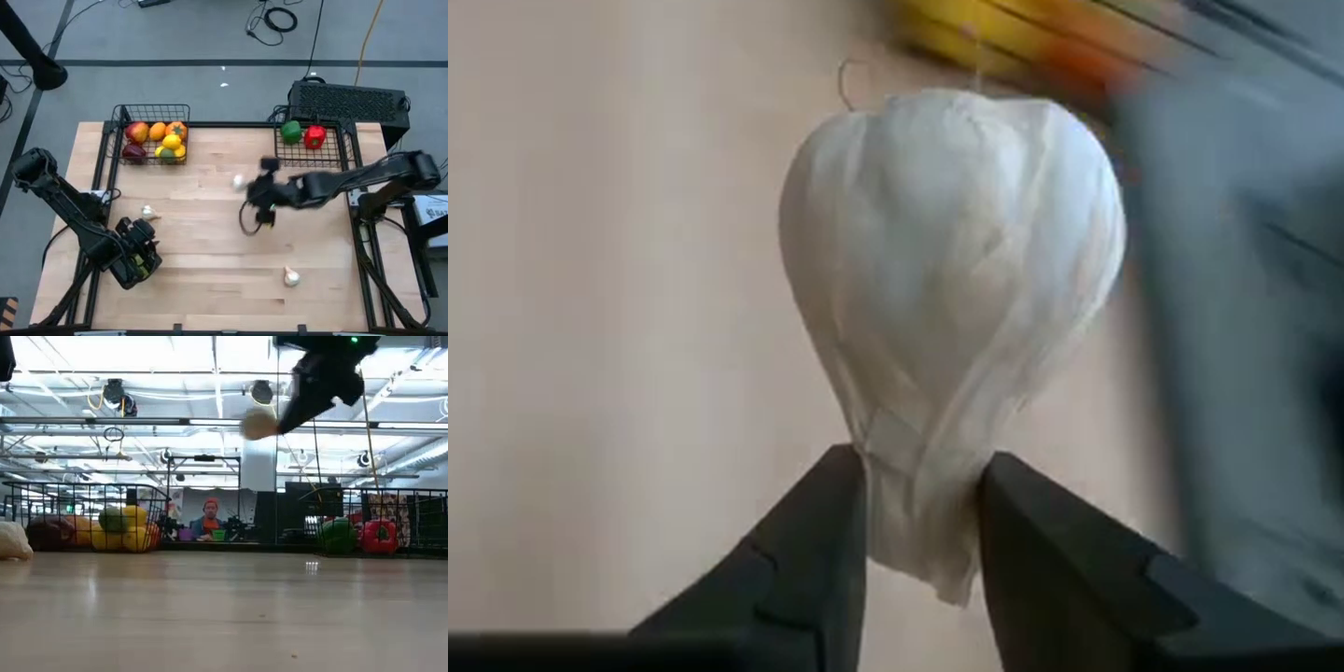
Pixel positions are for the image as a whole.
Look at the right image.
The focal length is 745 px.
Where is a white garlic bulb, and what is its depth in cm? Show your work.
Position in the image: (951, 239)
Edge pixels: (781, 250), (1049, 376)
Size in pixels = sqrt((1049 - 781)^2 + (376 - 250)^2) = 296 px
Real size: about 4.0 cm
Distance = focal length * real size / size in pixels = 745 * 4.0 / 296 = 10.1 cm
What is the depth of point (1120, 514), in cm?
39.5
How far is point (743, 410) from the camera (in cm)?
29.6
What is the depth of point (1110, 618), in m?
0.063
